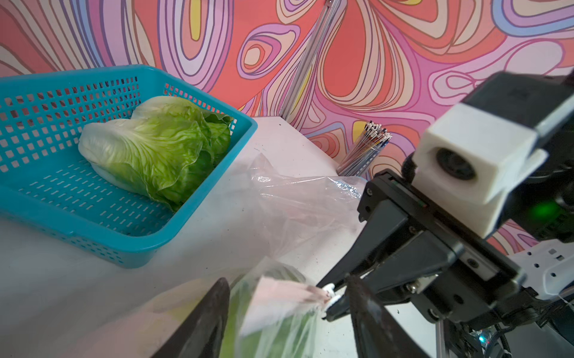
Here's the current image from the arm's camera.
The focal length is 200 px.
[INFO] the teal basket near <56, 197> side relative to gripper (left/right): Left.
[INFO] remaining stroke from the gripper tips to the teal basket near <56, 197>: 162 mm.
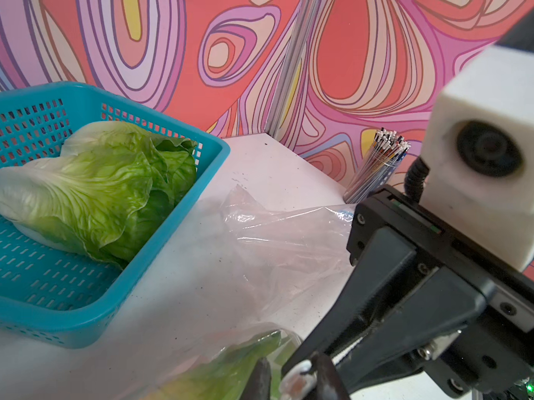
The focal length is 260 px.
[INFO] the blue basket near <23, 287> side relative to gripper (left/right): Left.
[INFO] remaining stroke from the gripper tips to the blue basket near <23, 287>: 151 mm.
